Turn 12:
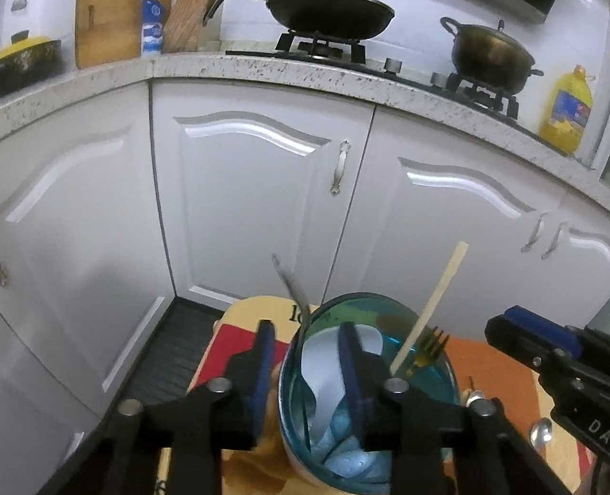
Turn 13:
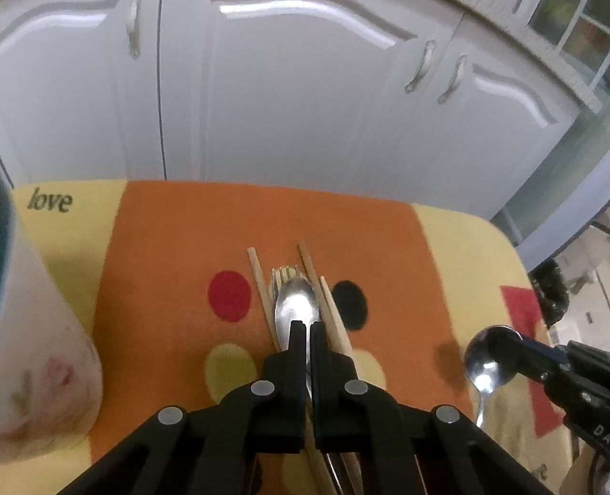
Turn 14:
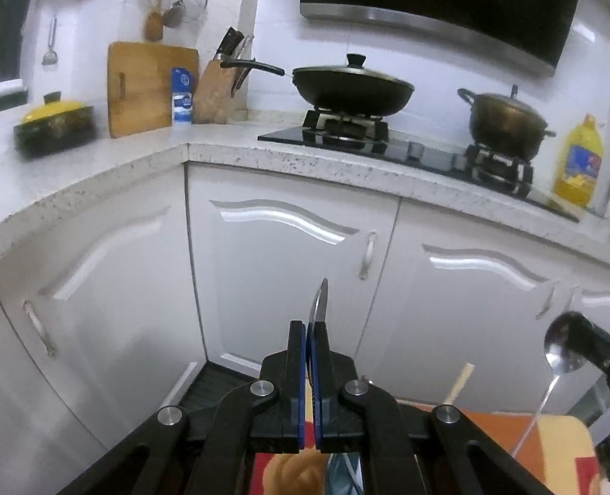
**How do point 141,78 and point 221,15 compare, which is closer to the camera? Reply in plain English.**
That's point 141,78.

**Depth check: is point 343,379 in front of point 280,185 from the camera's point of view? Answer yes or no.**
yes

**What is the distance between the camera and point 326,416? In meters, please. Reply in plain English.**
That's 0.069 m.

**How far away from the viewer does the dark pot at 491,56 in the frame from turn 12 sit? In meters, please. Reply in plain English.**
Depth: 0.490 m.

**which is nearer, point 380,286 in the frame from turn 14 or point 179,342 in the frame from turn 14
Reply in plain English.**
Point 380,286 in the frame from turn 14.

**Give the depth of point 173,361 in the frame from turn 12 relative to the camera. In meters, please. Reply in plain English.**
Depth: 0.751 m.

